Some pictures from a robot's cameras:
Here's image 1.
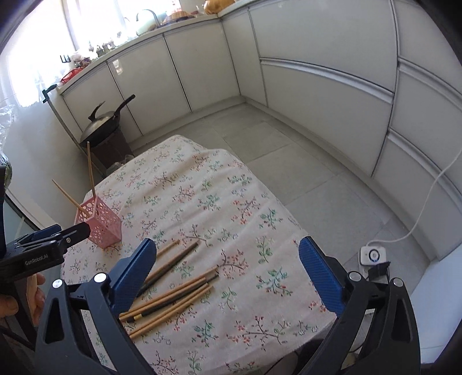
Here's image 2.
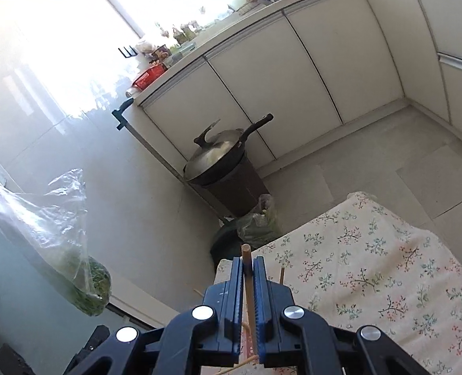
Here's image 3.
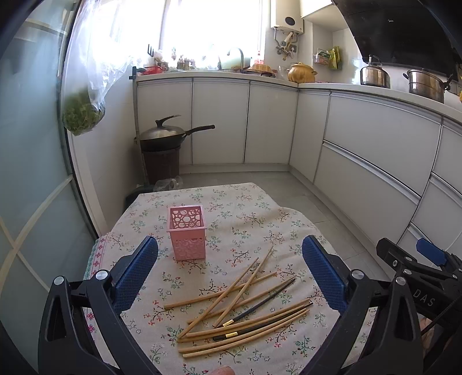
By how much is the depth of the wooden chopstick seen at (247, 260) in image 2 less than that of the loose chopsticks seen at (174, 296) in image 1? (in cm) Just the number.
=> 12.4
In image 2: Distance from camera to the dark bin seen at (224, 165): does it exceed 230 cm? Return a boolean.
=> False
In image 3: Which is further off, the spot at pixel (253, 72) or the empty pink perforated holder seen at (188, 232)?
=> spot at pixel (253, 72)
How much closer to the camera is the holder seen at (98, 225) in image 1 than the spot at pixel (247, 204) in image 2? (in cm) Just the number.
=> 82.9
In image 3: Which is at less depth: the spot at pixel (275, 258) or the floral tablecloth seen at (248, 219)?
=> spot at pixel (275, 258)
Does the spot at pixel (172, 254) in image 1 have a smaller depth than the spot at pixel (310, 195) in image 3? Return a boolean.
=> True
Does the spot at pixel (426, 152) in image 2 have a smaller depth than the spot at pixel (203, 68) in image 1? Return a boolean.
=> True
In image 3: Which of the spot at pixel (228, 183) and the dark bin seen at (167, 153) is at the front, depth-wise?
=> dark bin seen at (167, 153)
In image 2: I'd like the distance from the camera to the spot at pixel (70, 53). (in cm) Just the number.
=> 78.2
